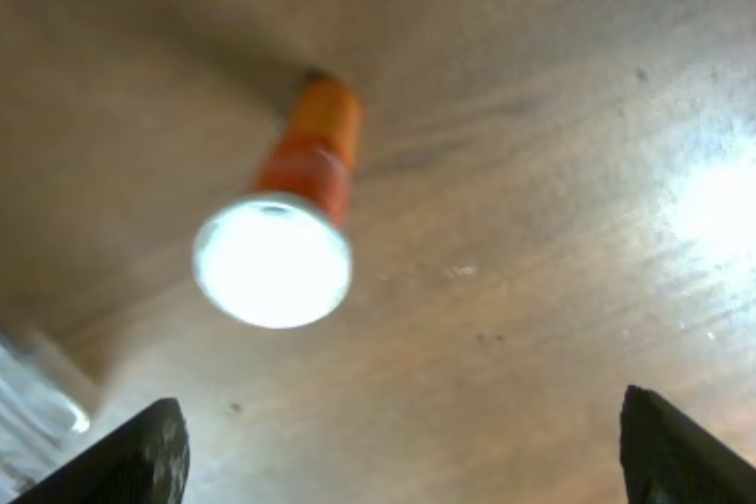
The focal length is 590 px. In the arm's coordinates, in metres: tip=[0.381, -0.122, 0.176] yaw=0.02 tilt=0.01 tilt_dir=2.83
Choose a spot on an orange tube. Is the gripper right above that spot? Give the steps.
Orange tube: pixel (309, 148)
Going straight down, the gripper lands at: (386, 119)
Gap right in the picture ≈ -0.024 m
Gap up in the picture ≈ 0.012 m (measured parallel to the ground, though from here the point appears below the landing spot)
Picture right, in the arm's axes = (cos(yaw), sin(yaw)) = (cos(0.02), sin(0.02)) = (1.000, 0.020)
Picture up, in the arm's axes = (-sin(yaw), cos(yaw)) = (-0.020, 1.000)
Move = gap right × picture right + gap up × picture up = -0.024 × (1.000, 0.020) + 0.012 × (-0.020, 1.000) = (-0.024, 0.012) m
Goal = tip + move = (0.381, -0.122) + (-0.024, 0.012) = (0.357, -0.110) m
Length of the move = √((-0.024)² + 0.012²) = 0.027 m
Lined up (within 0.02 m)? 0.027 ≥ 0.02, so no
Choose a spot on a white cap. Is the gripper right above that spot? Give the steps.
White cap: pixel (273, 260)
Going straight down, the gripper lands at: (386, 119)
Gap right in the picture ≈ -0.025 m
Gap up in the picture ≈ 0.004 m
Picture right, in the arm's axes = (cos(yaw), sin(yaw)) = (cos(0.02), sin(0.02)) = (1.000, 0.020)
Picture up, in the arm's axes = (-sin(yaw), cos(yaw)) = (-0.020, 1.000)
Move = gap right × picture right + gap up × picture up = -0.025 × (1.000, 0.020) + 0.004 × (-0.020, 1.000) = (-0.025, 0.004) m
Goal = tip + move = (0.381, -0.122) + (-0.025, 0.004) = (0.356, -0.118) m
Length of the move = √((-0.025)² + 0.004²) = 0.025 m
Lined up (within 0.02 m)? 0.025 ≥ 0.02, so no
